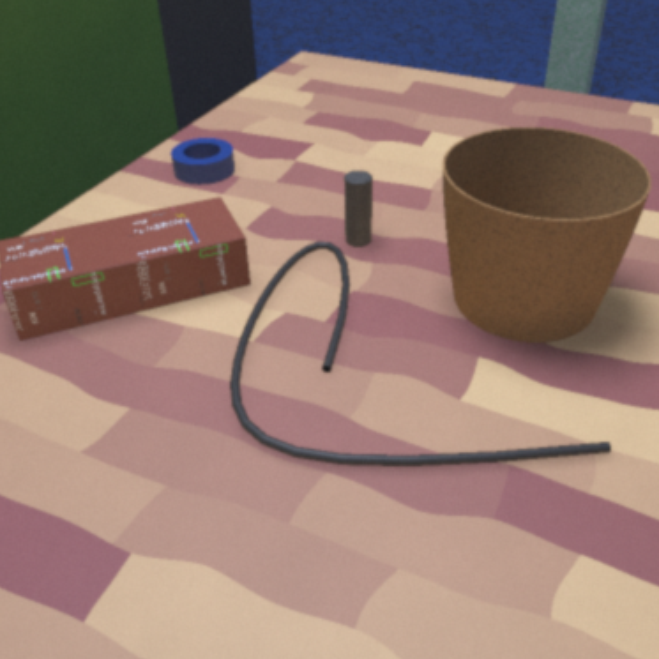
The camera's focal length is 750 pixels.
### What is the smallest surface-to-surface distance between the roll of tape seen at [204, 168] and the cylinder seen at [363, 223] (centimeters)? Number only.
14.0

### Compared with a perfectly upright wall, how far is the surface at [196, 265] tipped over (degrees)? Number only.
0

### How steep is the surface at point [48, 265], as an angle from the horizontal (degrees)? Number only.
0

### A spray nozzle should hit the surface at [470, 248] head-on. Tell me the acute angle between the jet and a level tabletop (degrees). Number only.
8

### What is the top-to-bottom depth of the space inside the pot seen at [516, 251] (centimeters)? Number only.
9.0

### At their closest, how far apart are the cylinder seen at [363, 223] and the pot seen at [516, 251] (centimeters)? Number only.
6.6

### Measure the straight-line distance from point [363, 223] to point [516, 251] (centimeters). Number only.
15.4

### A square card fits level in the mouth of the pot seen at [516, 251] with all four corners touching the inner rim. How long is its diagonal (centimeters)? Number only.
11.9

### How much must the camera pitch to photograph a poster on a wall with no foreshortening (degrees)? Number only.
39

